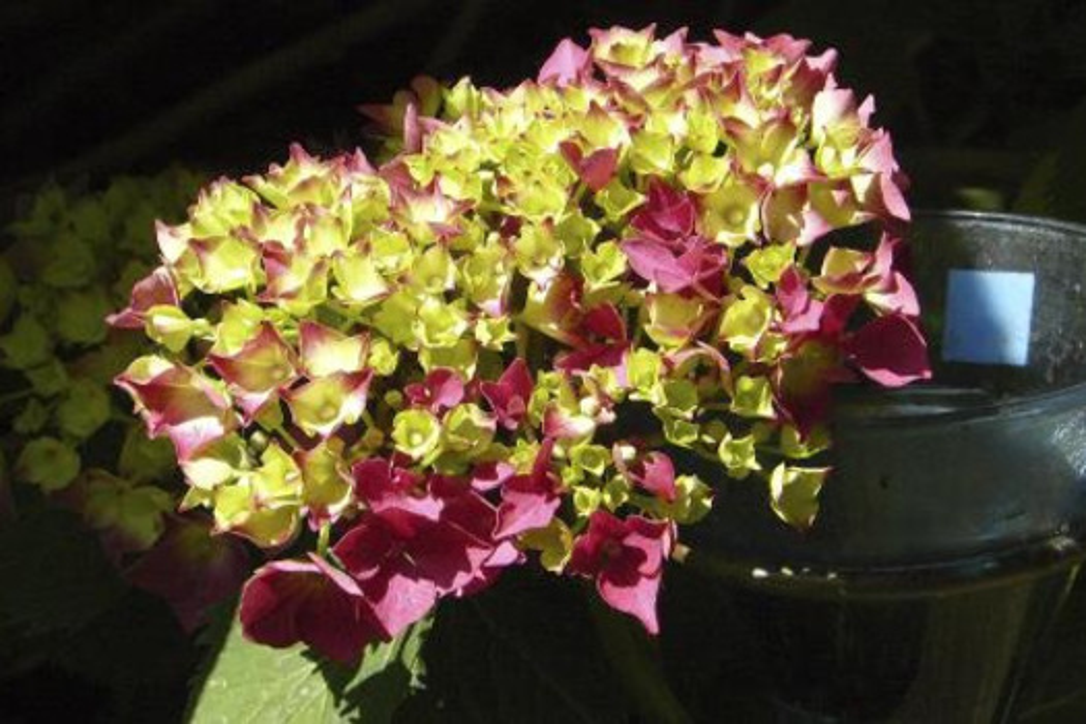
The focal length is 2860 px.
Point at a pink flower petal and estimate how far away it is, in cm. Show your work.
Position in the image: (890, 350)
Edge pixels: (851, 338), (929, 367)
Size in pixels = sqrt((929 - 851)^2 + (367 - 338)^2) = 83 px
Actual size ≈ 1.7 cm
Distance from the camera = focal length * actual size / size in pixels = 2860 * 1.7 / 83 = 58.6 cm
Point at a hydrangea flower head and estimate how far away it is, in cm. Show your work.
Position in the image: (526, 325)
Edge pixels: (185, 462), (905, 183)
Size in pixels = sqrt((905 - 185)^2 + (462 - 183)^2) = 772 px
Actual size ≈ 15.6 cm
Distance from the camera = focal length * actual size / size in pixels = 2860 * 15.6 / 772 = 57.8 cm
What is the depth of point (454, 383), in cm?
56.4
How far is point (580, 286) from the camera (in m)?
0.583
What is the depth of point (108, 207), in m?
0.713
